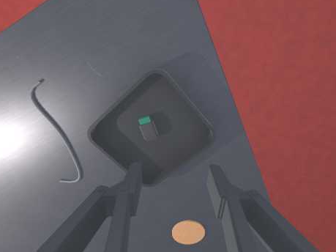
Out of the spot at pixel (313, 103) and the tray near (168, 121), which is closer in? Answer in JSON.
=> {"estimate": "tray near (168, 121)"}
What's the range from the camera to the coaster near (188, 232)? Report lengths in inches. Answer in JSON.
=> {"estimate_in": 17.6}
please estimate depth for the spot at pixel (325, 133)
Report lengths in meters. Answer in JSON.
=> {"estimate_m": 1.372}
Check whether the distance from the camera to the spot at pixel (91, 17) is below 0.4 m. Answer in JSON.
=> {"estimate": true}
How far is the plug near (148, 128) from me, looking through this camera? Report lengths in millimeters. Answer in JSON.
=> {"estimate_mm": 318}
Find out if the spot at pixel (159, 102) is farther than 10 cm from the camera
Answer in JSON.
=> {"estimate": true}
